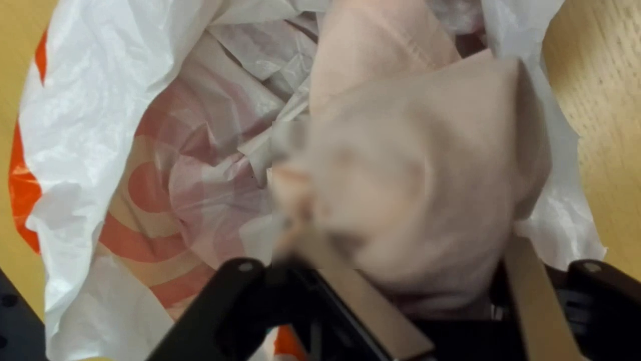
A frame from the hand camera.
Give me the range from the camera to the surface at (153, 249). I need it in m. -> 0.268 metres.
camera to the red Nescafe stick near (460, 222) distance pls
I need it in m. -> I don't see the red Nescafe stick anywhere in the frame.
